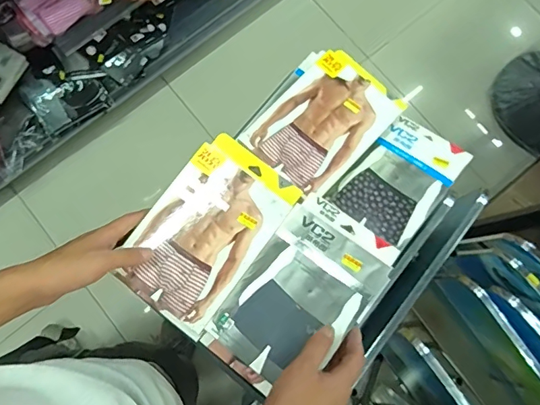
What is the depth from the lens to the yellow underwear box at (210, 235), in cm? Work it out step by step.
Opposite edges: (260, 158), (150, 305)
True span across the line of sight ≈ 22.0 cm
Span in the image = sqrt((260 - 150)^2 + (305 - 158)^2) = 184 px
Focal length ≈ 460 px
Distance from the camera = focal length * true span / span in the image = 460 * 22.0 / 184 = 55.0 cm
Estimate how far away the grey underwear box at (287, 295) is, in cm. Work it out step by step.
Opposite edges: (358, 223), (240, 376)
True span across the line of sight ≈ 22.6 cm
Span in the image = sqrt((358 - 240)^2 + (376 - 223)^2) = 193 px
Distance from the camera = focal length * true span / span in the image = 460 * 22.6 / 193 = 53.9 cm
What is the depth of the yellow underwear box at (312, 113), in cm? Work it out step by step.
Opposite edges: (367, 71), (276, 172)
True span across the line of sight ≈ 18.2 cm
Span in the image = sqrt((367 - 276)^2 + (172 - 71)^2) = 136 px
Distance from the camera = focal length * true span / span in the image = 460 * 18.2 / 136 = 61.6 cm
